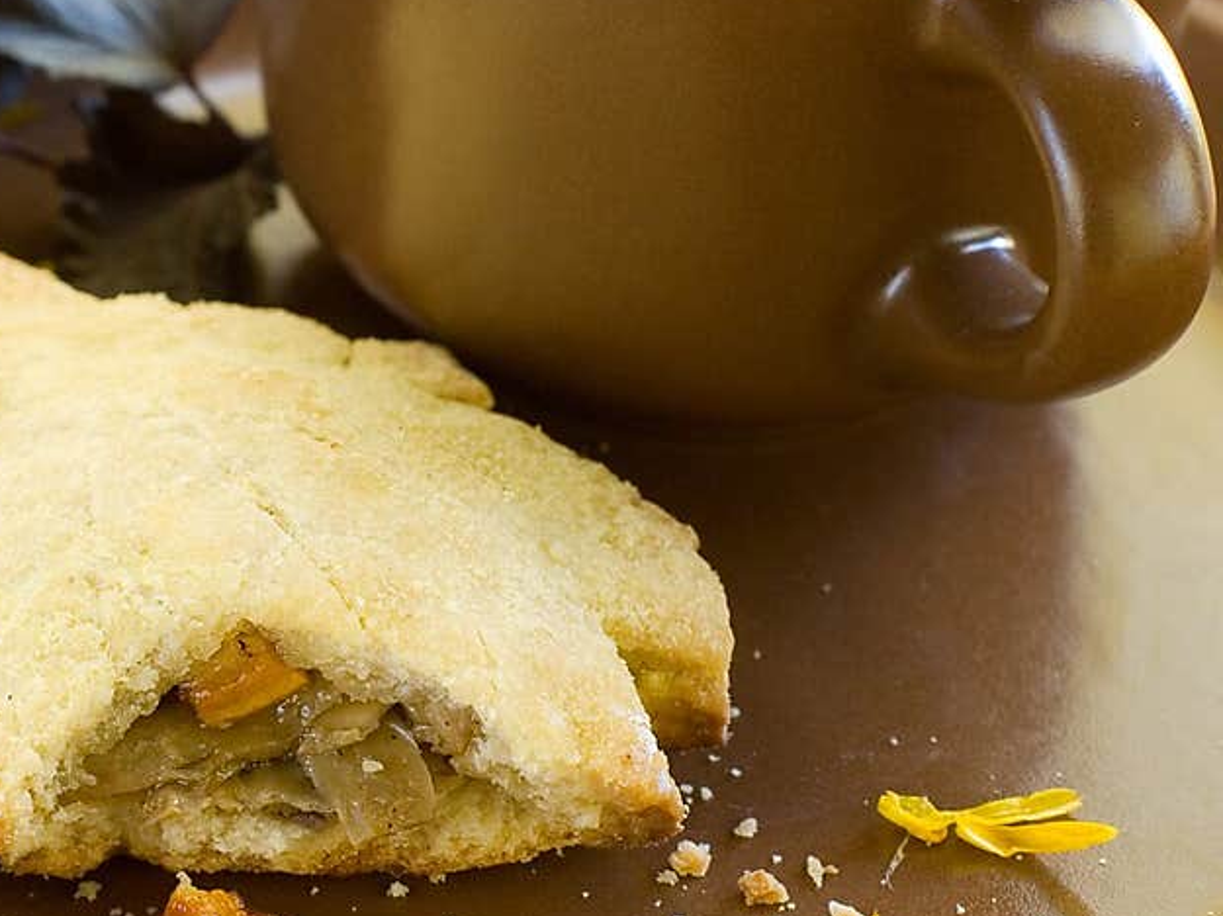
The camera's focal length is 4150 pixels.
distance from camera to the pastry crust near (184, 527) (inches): 14.4
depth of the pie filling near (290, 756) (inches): 14.4
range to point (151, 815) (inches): 14.3
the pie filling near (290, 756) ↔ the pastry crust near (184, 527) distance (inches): 0.9
